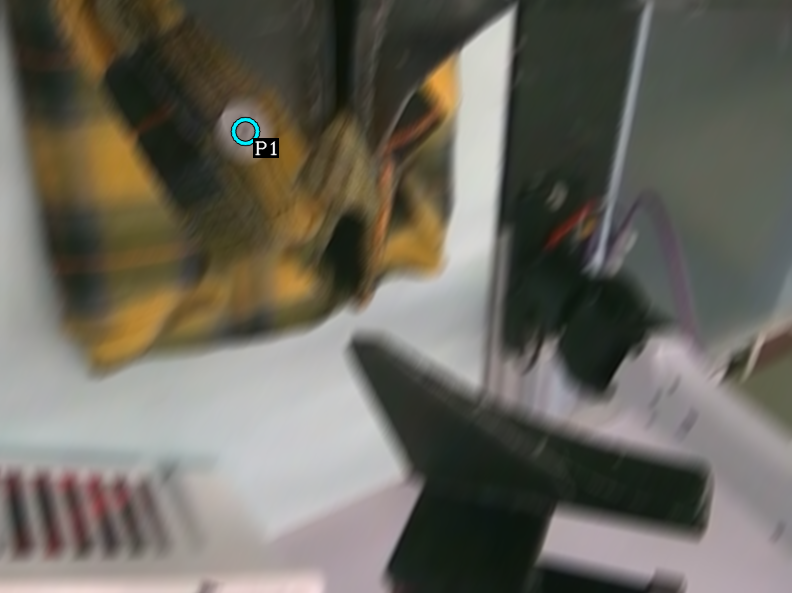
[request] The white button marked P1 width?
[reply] That'd be about 12 mm.
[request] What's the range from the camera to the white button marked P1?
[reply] It's 148 mm away.
